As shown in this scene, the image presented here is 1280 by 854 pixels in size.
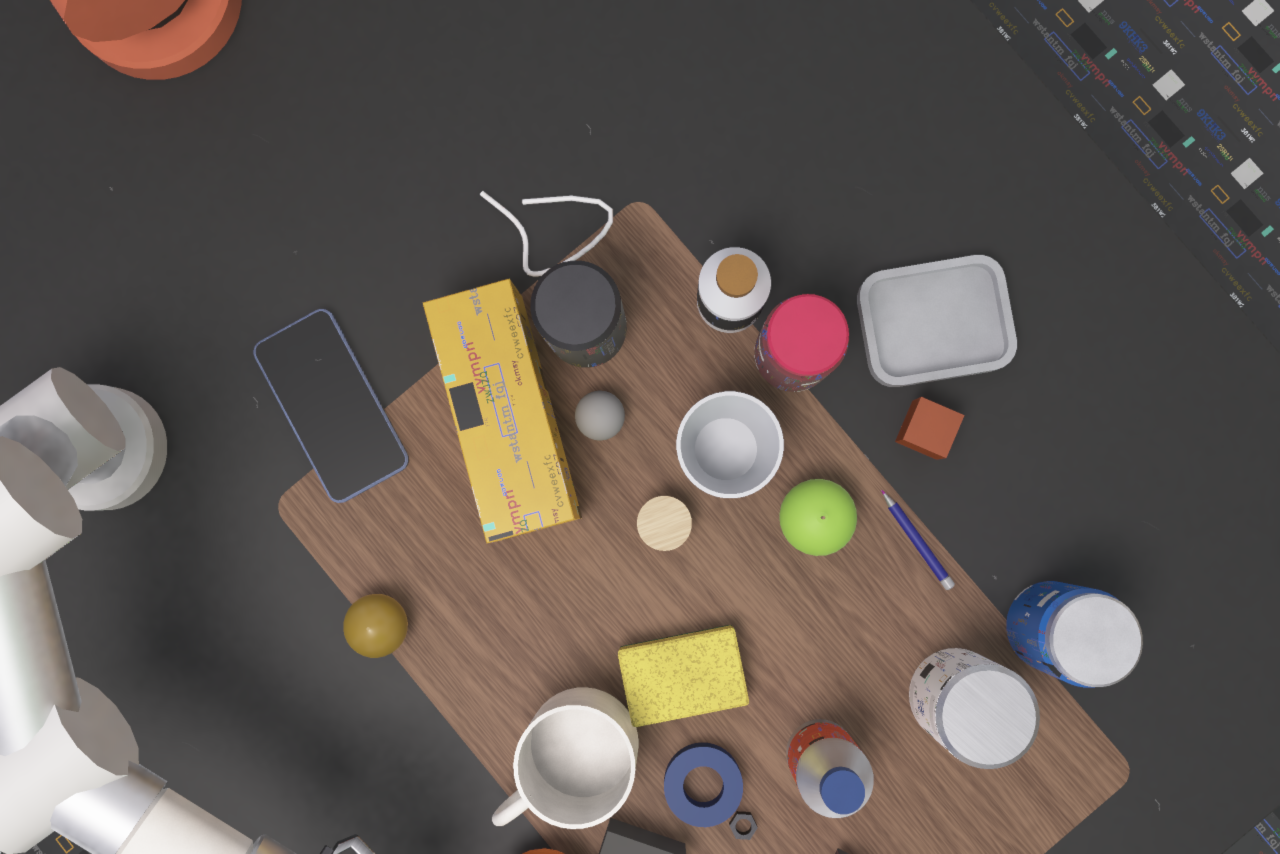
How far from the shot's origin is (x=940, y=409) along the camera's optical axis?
38.87 inches

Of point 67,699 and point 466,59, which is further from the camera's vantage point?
point 466,59

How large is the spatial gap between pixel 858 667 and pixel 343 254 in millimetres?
537

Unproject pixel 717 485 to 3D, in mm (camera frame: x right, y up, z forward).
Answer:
(60, -45, 984)

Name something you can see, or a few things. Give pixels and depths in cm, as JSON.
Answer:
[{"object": "ball", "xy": [375, 625], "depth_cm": 97.5}]

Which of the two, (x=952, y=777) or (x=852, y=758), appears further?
(x=952, y=777)

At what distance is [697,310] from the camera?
103.3 cm

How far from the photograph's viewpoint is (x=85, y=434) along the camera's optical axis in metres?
0.900

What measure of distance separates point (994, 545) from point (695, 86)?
447 mm

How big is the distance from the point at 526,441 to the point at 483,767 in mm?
274

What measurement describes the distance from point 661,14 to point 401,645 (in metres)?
0.560

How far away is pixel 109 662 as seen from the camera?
1.028 m

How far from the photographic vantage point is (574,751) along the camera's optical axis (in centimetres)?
101.0

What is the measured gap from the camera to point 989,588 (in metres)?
1.014

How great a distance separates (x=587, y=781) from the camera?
1008 millimetres

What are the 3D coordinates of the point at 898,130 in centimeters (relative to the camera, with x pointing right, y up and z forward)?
(21.2, 24.3, 103.8)

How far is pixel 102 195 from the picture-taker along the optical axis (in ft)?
3.452
